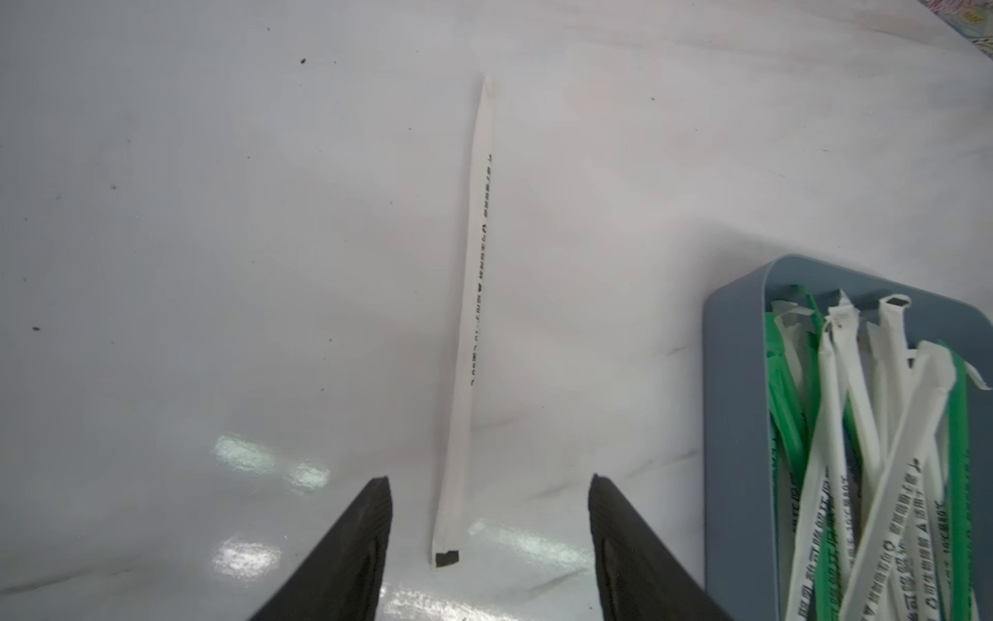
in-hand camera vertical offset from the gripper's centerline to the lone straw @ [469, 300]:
1.4 cm up
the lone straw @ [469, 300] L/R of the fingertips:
left
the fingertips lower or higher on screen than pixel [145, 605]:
higher
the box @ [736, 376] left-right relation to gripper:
right
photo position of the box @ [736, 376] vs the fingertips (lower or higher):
higher
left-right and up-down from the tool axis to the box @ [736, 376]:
12.2 cm right; 2.1 cm down
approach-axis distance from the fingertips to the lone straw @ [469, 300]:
8.7 cm
